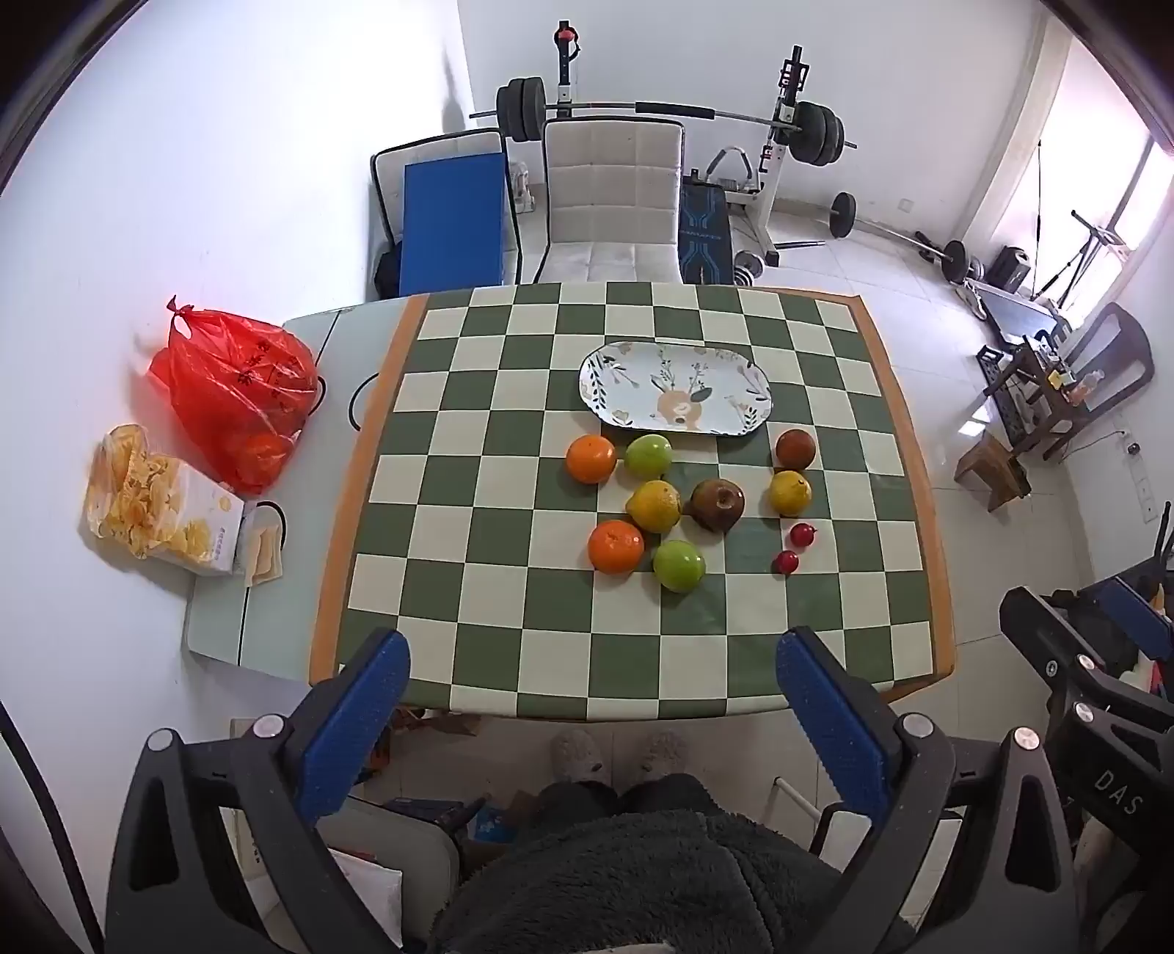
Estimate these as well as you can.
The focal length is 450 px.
A grasp on the brown-red apple requires a jaw opening of about 6.4 cm.
Looking at the brown-red apple and the white chair, the one further back is the white chair.
Of the empty floral oval plate and the dark round fruit, the one in front from the camera's view is the dark round fruit.
The camera sees the red plastic bag at a depth of 45.2 cm.
